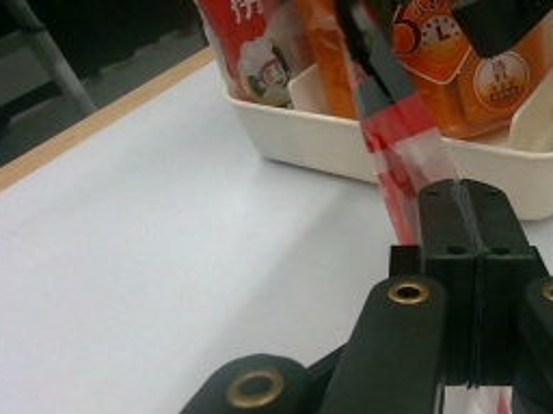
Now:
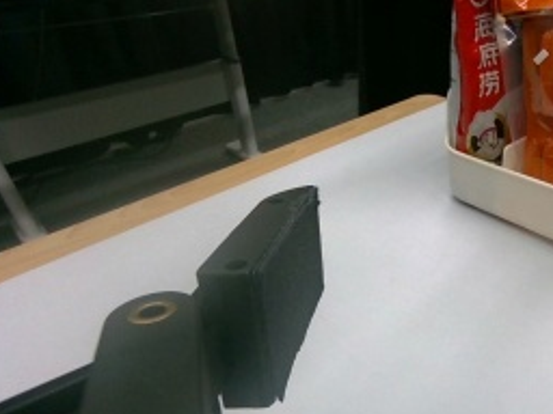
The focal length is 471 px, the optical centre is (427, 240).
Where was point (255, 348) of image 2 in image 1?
on the gripper
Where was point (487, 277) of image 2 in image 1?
[303, 252]
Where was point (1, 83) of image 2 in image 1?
out of view
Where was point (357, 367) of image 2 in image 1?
out of view
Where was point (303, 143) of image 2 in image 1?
[80, 125]
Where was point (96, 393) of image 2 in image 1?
on the gripper
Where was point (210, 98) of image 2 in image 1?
[28, 80]
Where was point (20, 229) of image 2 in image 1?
out of view
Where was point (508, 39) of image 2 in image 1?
out of view
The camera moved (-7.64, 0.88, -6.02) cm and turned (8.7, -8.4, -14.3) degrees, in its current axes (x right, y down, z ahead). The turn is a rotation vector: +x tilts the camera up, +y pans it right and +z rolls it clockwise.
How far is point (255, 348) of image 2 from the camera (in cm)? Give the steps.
In image 1: it moves with the camera, so can't triangulate
Estimated depth ≈ 7.5 cm
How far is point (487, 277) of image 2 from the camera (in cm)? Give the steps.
In image 1: (303, 252)
Lens distortion: small
Corrected for the turn = (303, 252) rotated by (-8.7, 8.4, 14.3) degrees = (365, 300)
Shift in x = 365 − 487 = -122 px
Pixels from centre = 365 − 427 = -62 px
Depth = (focal length × move right − pixels from centre × move ahead) / shift = (471 × (-7.64) − (-62) × (-6.02)) / (-122) = (-3598.44 − 373.24) / (-122) = -3971.68 / (-122) = 32.6 cm
